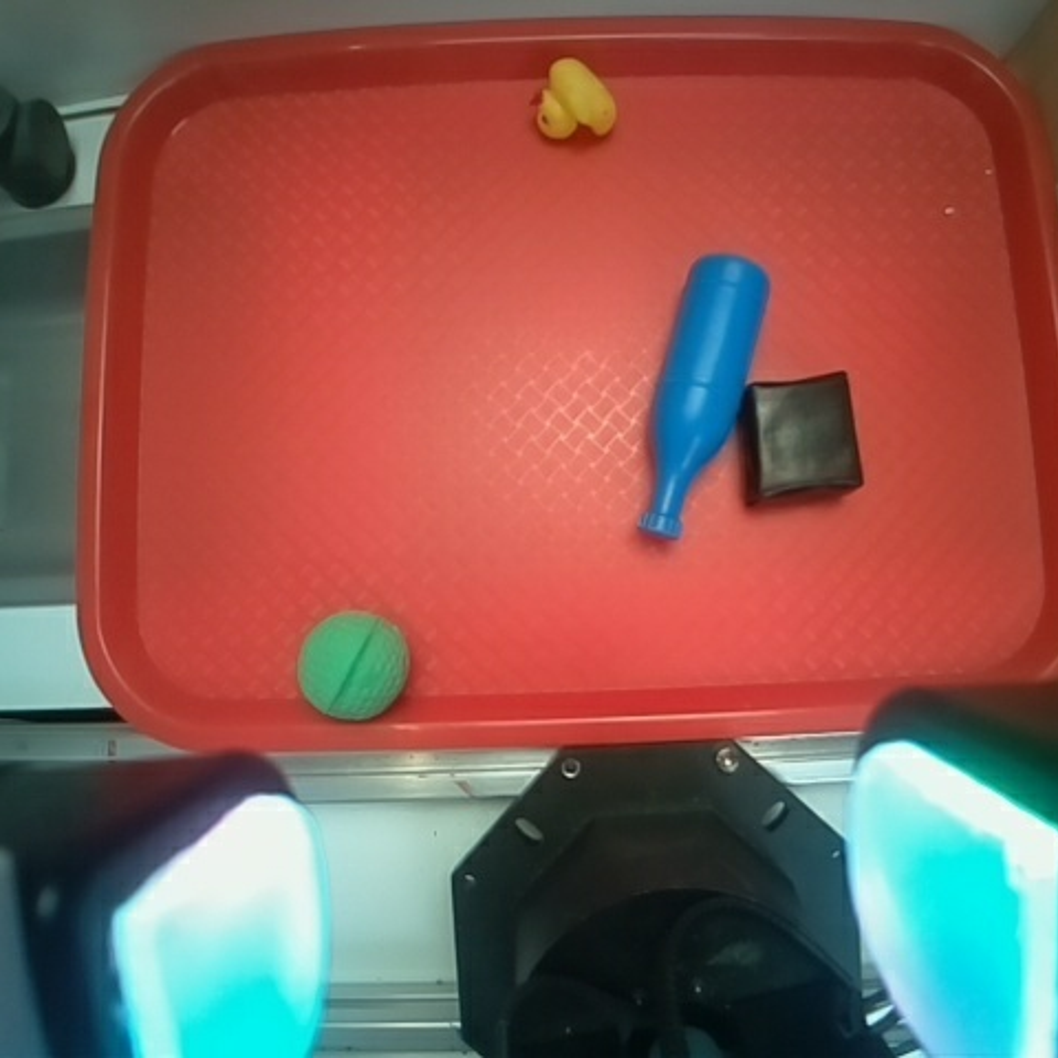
The depth of the black block at (x=803, y=439) is 282 mm.
The red tray at (x=366, y=331) lies at roughly 302 mm from the camera.
The real-world length of the blue bowling-pin toy at (x=699, y=384) comes to approximately 114 mm.
The distance between the lens and the yellow duck at (x=574, y=100) is 296 mm.
The width of the blue bowling-pin toy at (x=699, y=384) is 33 mm.
